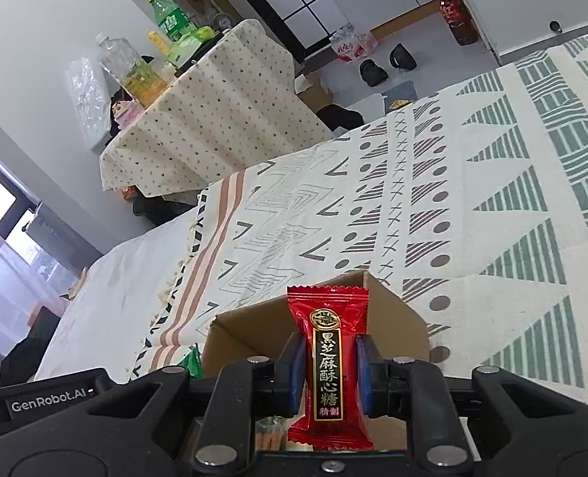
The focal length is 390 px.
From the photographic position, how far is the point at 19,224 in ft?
7.648

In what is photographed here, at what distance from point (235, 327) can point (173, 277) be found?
441 millimetres

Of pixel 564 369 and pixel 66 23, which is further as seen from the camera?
pixel 66 23

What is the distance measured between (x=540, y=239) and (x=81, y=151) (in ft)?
5.816

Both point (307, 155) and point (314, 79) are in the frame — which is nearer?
point (307, 155)

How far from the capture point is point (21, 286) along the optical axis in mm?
2260

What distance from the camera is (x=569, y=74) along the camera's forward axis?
370mm

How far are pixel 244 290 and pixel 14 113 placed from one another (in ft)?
4.994

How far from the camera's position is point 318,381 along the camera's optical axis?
125mm

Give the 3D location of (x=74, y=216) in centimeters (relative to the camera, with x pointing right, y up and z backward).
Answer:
(-100.5, 10.5, -159.0)

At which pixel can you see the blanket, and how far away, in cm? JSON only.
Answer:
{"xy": [533, 228], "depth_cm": 28.6}

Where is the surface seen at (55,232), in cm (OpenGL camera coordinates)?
(-138.8, 3.9, -197.4)

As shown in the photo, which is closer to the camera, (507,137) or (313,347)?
(313,347)

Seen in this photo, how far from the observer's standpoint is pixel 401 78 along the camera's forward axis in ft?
5.763

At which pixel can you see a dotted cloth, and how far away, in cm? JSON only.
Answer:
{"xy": [212, 117], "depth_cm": 84.5}

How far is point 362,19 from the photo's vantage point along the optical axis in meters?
2.359

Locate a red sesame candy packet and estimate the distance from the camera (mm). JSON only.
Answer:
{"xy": [330, 364], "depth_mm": 126}

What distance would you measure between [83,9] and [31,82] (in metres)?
0.410

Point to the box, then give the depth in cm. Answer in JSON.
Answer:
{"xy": [396, 312], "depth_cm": 23.6}

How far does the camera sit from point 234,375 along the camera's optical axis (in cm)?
8.7

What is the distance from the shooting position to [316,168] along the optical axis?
0.627 m
